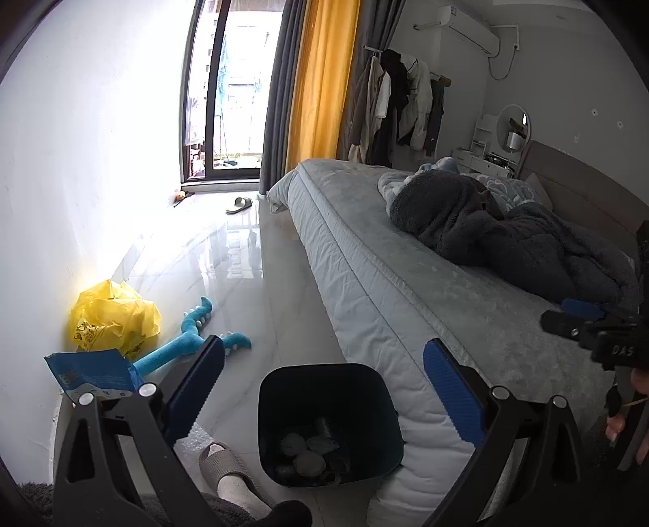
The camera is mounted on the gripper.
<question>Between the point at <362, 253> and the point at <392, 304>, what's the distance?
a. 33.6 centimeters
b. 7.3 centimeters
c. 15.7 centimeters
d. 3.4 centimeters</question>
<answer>c</answer>
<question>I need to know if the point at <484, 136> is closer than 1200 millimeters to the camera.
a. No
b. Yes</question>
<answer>a</answer>
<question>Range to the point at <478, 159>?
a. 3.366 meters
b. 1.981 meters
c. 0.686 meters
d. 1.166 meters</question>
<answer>b</answer>
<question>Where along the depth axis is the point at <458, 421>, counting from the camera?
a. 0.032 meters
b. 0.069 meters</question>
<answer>b</answer>
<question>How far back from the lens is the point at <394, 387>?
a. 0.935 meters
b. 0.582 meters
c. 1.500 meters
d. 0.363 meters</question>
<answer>d</answer>
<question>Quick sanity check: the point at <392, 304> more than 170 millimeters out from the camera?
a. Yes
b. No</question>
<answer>a</answer>
